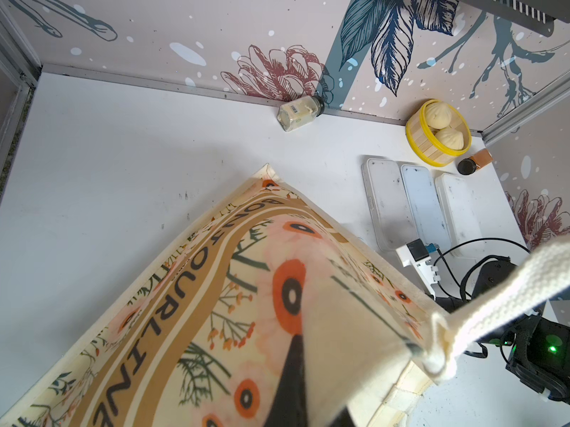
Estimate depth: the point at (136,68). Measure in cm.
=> 50.1
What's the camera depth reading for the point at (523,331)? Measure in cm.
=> 29.1
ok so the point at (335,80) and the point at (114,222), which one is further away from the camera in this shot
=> point at (335,80)
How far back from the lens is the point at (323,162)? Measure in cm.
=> 53.9
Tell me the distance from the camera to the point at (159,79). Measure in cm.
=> 52.6
